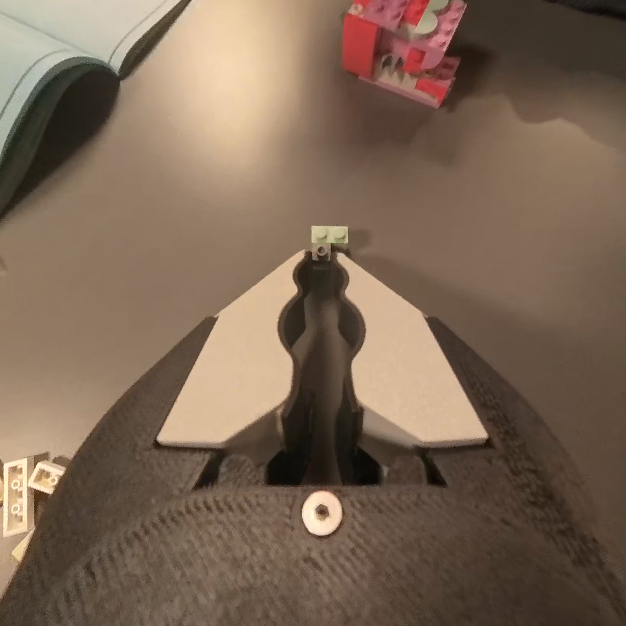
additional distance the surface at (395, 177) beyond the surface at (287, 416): 90 mm
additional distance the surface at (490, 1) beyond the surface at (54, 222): 31 mm
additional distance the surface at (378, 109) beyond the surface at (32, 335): 25 mm
